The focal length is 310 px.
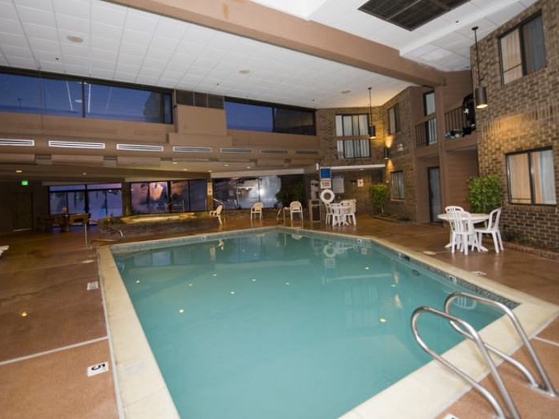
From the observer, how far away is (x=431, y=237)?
7544mm

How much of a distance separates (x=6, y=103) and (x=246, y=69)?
5618 millimetres

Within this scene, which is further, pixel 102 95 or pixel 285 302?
pixel 102 95

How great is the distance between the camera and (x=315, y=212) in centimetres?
1233

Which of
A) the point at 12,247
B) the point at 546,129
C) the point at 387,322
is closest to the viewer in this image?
the point at 387,322

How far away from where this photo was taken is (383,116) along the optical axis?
12281 mm

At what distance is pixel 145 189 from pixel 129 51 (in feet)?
35.8

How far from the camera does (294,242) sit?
8812mm

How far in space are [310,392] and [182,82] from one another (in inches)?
328

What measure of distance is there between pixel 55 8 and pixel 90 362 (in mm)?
5618

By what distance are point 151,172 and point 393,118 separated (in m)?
10.2

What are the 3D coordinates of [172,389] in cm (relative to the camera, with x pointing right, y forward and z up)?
(-89, 255, -150)

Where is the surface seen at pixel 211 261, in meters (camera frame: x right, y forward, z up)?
(-1.54, 6.95, -1.18)

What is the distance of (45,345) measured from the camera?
2771 millimetres

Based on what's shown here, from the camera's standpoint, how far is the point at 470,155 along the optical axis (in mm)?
8808

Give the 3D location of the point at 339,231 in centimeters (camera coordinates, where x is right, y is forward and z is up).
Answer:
(181, 927, -66)

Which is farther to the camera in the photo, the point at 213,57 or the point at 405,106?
the point at 405,106

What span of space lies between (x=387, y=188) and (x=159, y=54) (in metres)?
8.95

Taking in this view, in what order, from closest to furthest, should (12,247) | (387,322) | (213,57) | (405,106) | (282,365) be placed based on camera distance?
(282,365) → (387,322) → (213,57) → (12,247) → (405,106)

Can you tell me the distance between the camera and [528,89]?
18.9ft

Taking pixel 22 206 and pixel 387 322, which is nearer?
pixel 387 322

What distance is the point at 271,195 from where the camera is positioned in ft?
51.9

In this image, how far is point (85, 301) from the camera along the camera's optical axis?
3888mm
